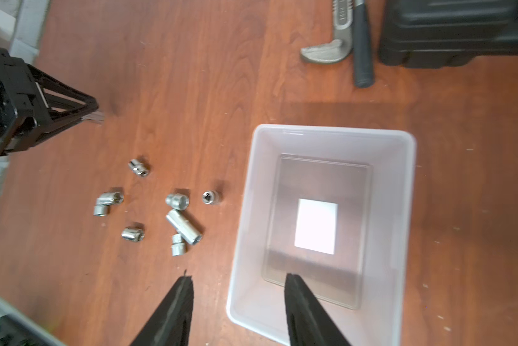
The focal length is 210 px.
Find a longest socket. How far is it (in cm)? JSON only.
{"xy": [192, 236], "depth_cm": 25.1}
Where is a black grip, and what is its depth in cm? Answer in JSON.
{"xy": [362, 50], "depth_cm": 21.5}
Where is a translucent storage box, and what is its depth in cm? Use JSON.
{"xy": [325, 217], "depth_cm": 21.1}
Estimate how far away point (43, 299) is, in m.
0.348
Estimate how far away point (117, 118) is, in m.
0.361
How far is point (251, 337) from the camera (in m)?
0.220
